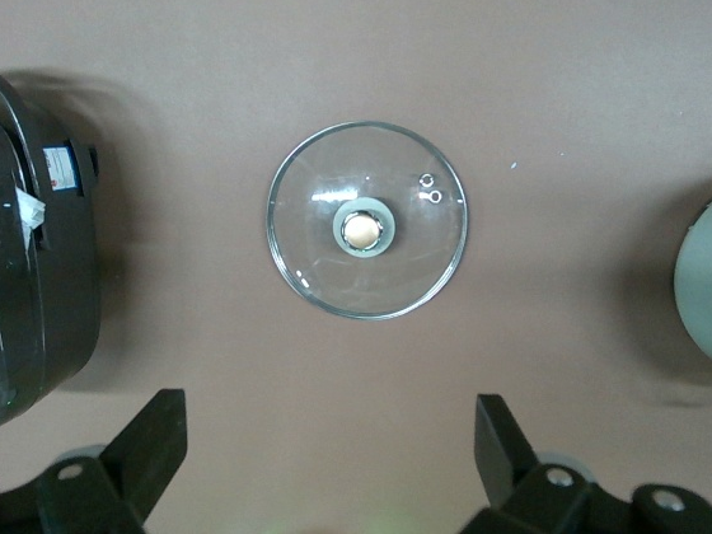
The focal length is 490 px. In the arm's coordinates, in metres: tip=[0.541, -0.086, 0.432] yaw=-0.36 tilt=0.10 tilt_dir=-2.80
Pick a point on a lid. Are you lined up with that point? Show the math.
Lid: at (368, 212)
Going straight down, the gripper lands at: (381, 236)
Offset right in the picture: about -0.014 m
Offset up in the picture: about 0.026 m
Picture right, in the arm's axes = (cos(yaw), sin(yaw)) = (cos(-0.36), sin(-0.36)) = (0.936, -0.352)
Picture up, in the arm's axes = (-sin(yaw), cos(yaw)) = (0.352, 0.936)
Move = offset right * picture right + offset up * picture up = -0.014 * (0.936, -0.352) + 0.026 * (0.352, 0.936) = (-0.004, 0.029) m
Goal = tip + move = (0.541, -0.086) + (-0.004, 0.029) = (0.537, -0.057) m
Length of the move = sqrt((-0.004)^2 + 0.029^2) = 0.029 m
Lined up (within 0.02 m)? 0.029 >= 0.02, so no
